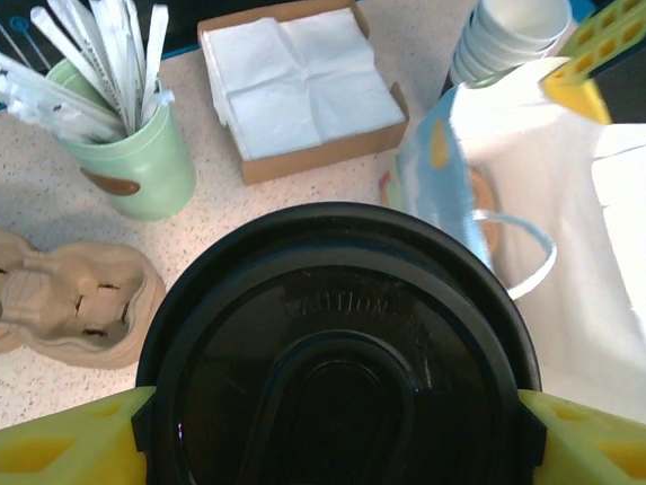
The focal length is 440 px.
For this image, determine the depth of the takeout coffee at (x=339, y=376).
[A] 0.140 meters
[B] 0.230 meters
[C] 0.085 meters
C
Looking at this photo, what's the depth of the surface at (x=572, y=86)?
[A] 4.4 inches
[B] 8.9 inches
B
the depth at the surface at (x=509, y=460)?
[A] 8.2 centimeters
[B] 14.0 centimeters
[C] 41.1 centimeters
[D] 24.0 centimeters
A
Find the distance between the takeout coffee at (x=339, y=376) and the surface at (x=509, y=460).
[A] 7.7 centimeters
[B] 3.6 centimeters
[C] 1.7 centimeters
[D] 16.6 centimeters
B
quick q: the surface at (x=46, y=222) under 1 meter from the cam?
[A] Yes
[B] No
A
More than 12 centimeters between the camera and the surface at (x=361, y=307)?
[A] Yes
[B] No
B
